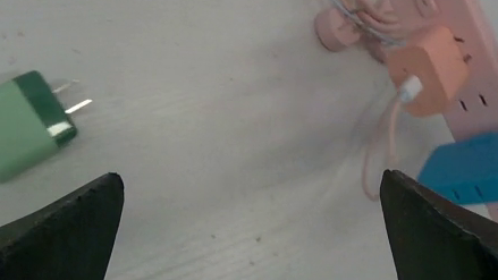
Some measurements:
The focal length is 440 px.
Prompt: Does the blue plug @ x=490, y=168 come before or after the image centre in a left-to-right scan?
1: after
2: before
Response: 1

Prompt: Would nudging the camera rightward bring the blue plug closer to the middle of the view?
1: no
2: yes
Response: 2

